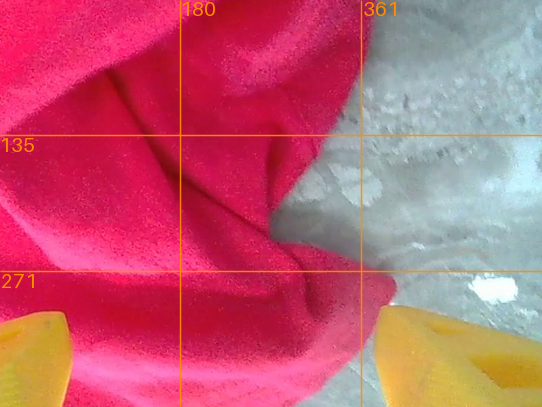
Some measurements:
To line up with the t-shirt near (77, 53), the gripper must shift left.
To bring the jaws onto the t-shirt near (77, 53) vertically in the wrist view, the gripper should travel 5 cm up.
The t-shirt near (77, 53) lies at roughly 12 cm from the camera.
